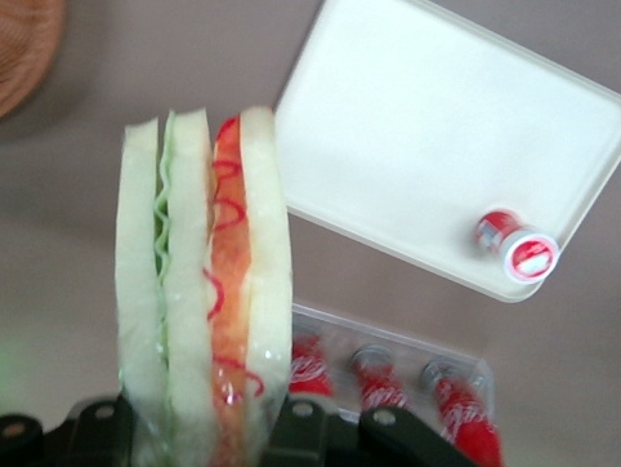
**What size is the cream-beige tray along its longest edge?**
14.9 inches

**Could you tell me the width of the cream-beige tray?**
10.6 inches

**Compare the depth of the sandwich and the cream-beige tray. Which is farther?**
The cream-beige tray

